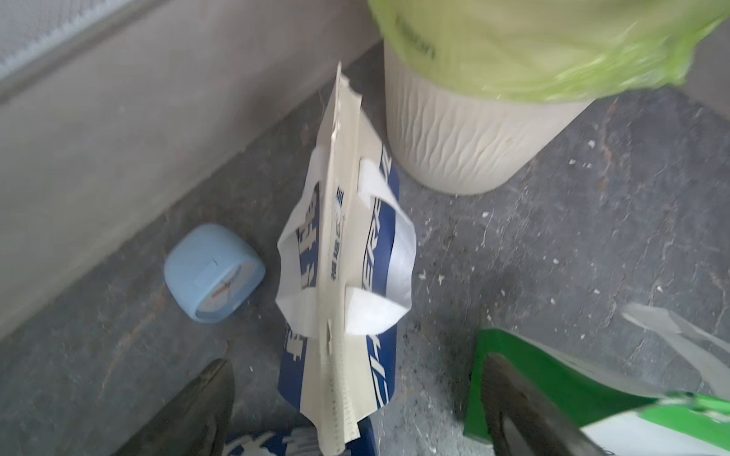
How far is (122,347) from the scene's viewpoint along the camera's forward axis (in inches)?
15.74

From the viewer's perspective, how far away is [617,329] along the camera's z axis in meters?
0.39

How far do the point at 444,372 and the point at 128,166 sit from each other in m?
0.48

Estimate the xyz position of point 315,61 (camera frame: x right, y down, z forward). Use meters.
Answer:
(-0.086, -0.271, 0.505)

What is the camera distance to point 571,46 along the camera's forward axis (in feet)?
0.62

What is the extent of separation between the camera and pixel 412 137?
36.6 centimetres

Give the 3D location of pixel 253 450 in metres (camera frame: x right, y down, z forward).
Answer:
(-0.100, 0.185, 0.280)

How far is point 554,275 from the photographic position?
16.25 inches

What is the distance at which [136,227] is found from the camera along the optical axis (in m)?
0.45

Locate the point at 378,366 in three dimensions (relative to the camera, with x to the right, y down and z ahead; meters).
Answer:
(0.009, 0.094, 0.229)

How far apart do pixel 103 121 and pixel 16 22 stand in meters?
0.17

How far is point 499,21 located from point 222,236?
332 mm

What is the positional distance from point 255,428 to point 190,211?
29.3 centimetres

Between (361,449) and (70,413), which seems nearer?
(361,449)

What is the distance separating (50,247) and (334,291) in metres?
0.47

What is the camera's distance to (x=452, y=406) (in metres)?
0.37

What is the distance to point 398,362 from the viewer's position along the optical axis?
0.39 metres

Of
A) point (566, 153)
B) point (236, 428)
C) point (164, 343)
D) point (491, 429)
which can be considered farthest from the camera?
point (566, 153)

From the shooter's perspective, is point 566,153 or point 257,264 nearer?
point 257,264

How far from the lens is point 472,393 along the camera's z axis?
35.9 cm

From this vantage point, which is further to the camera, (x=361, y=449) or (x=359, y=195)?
(x=361, y=449)

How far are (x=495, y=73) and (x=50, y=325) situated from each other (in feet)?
1.99

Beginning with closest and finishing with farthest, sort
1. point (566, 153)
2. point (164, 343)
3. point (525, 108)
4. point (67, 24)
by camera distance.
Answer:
point (67, 24) < point (525, 108) < point (164, 343) < point (566, 153)
